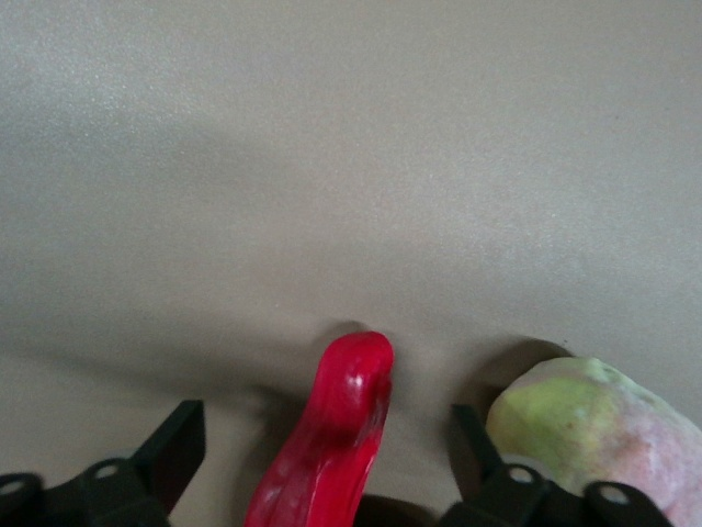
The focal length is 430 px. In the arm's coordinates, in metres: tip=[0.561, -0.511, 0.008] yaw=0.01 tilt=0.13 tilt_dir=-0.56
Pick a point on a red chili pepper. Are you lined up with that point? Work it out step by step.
Red chili pepper: at (329, 439)
Going straight down, the gripper lands at: (327, 429)
Error right in the image: about 0.000 m
Error up in the image: about 0.006 m (measured parallel to the ground, though from here the point appears below the landing spot)
Image right, in the arm's axes = (cos(yaw), sin(yaw)) = (cos(0.01), sin(0.01)) = (1.000, 0.010)
Image up, in the arm's axes = (-sin(yaw), cos(yaw)) = (-0.010, 1.000)
Move = error right * image right + error up * image up = 0.000 * (1.000, 0.010) + 0.006 * (-0.010, 1.000) = (0.000, 0.006) m
Goal = tip + move = (0.561, -0.511) + (0.000, 0.006) = (0.561, -0.505) m
Distance to move = sqrt(0.000^2 + 0.006^2) = 0.006 m
Lined up (within 0.02 m)? 0.006 < 0.02, so yes
